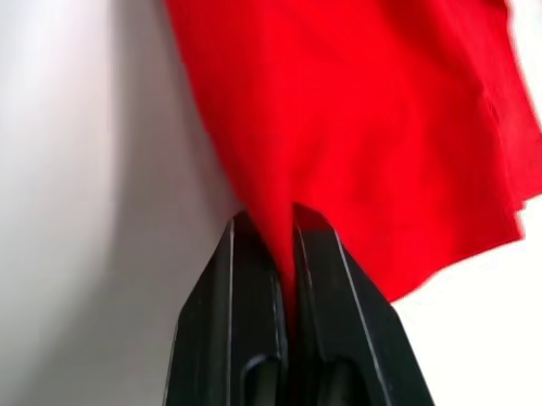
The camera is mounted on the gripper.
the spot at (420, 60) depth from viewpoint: 16.5 centimeters
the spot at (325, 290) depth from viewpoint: 6.3 centimeters
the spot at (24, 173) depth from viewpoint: 7.8 centimeters
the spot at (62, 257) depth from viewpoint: 7.9 centimeters
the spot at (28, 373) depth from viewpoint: 7.3 centimeters
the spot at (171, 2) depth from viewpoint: 9.1 centimeters
